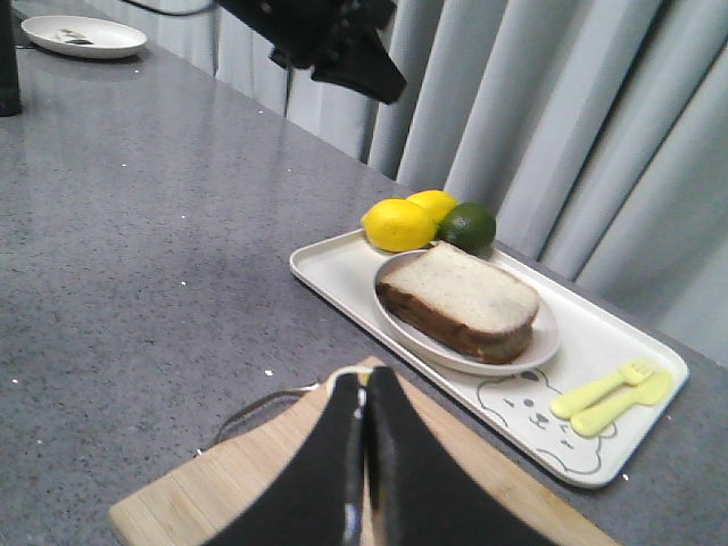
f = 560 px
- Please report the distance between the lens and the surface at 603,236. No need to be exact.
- 695 mm
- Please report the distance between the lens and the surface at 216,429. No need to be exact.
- 410 mm
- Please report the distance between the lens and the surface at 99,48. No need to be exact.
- 1061 mm
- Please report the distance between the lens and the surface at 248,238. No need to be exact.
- 647 mm
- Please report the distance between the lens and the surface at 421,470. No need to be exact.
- 75 mm
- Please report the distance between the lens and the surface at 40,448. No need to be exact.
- 370 mm
